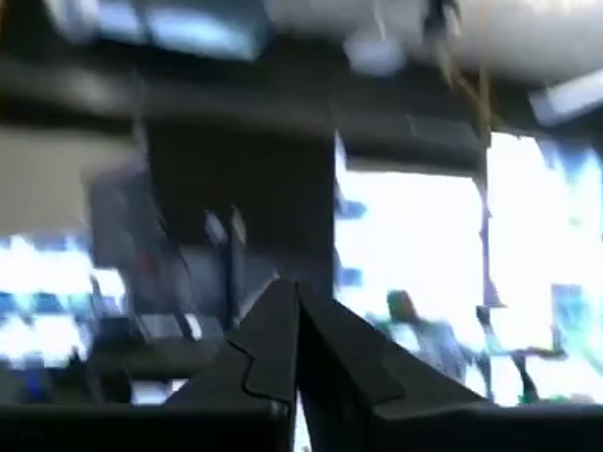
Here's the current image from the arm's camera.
From the camera, how far is point column 522, row 377, in m? Answer in JSON.
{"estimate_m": 3.29}
From the camera, how far is point column 548, row 71, in m? Answer in JSON.
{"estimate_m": 3.44}
From the camera, how far is point column 409, row 22, in m? Answer in JSON.
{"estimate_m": 3.04}
From the camera, how far is point column 350, row 77, in m? Answer in JSON.
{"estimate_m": 3.20}
From the camera, how far is point column 246, row 161, in m? Answer in JSON.
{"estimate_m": 2.90}
From the camera, how far is point column 359, row 67, in m? Answer in JSON.
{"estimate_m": 3.22}
